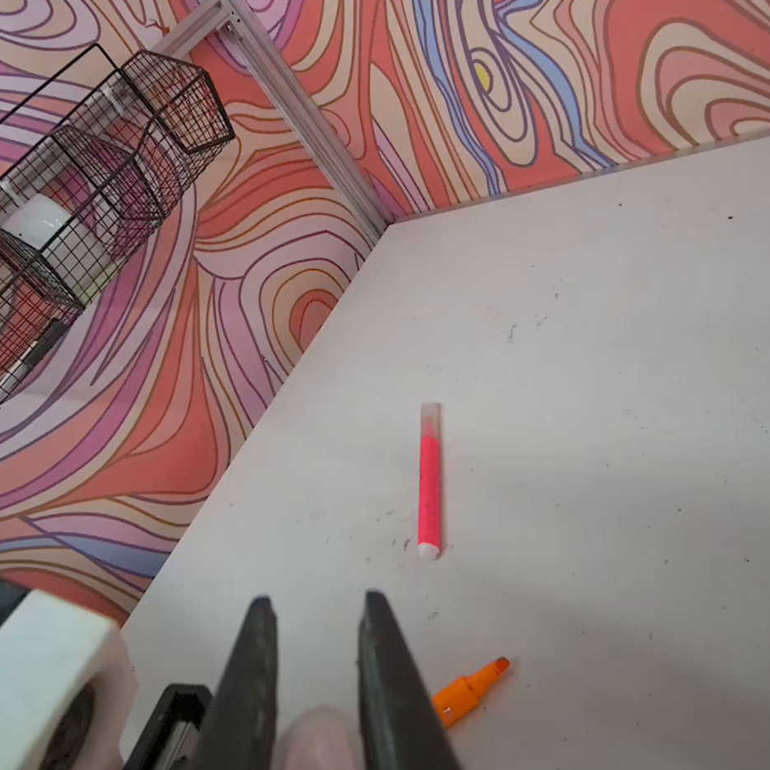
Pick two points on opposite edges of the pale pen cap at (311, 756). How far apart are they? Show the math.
Real size ~ 1.0 cm
Opposite edges: (272, 756), (363, 756)
Size in pixels = 363 - 272 = 91 px
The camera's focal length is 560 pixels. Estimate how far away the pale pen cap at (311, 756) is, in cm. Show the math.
Distance from the camera = focal length * real size / size in pixels = 560 * 1.0 / 91 = 6.2 cm
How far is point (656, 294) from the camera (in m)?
0.430
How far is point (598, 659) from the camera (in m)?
0.292
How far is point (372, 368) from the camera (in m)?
0.615
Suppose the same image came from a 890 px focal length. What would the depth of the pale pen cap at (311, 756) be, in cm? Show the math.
Distance from the camera = focal length * real size / size in pixels = 890 * 1.0 / 91 = 9.8 cm
